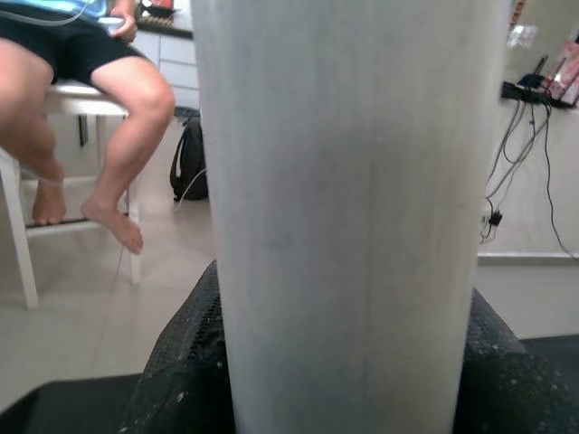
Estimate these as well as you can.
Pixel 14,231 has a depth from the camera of 933 mm.
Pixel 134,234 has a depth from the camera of 1102 mm.
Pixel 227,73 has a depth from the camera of 50 mm.
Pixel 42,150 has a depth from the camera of 886 mm.
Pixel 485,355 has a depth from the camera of 61 mm.
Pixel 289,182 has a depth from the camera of 51 mm.
